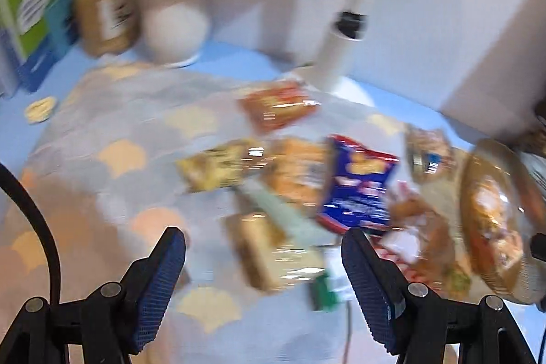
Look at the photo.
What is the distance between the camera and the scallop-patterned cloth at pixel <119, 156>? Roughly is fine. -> 290 millimetres.
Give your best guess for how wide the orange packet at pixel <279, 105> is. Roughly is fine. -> 76 millimetres.
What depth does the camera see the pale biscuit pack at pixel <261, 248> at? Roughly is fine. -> 236 millimetres.
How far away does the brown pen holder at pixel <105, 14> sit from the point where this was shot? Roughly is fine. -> 326 millimetres.
